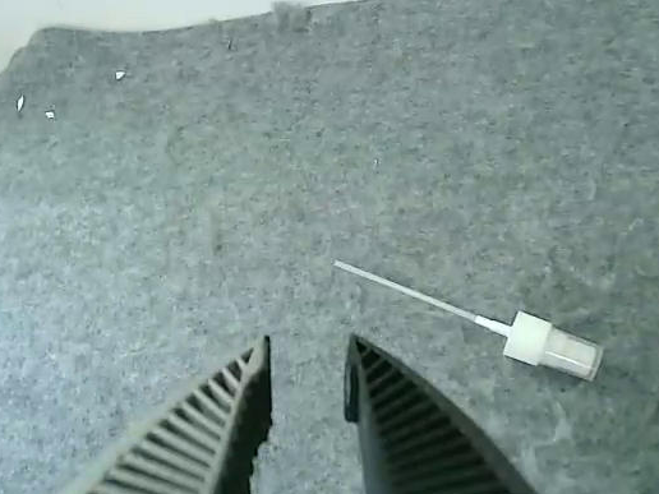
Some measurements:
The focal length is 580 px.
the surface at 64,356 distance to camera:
34.2 centimeters.
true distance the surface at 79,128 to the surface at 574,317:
34.7 centimeters.
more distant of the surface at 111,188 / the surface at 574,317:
The surface at 111,188.
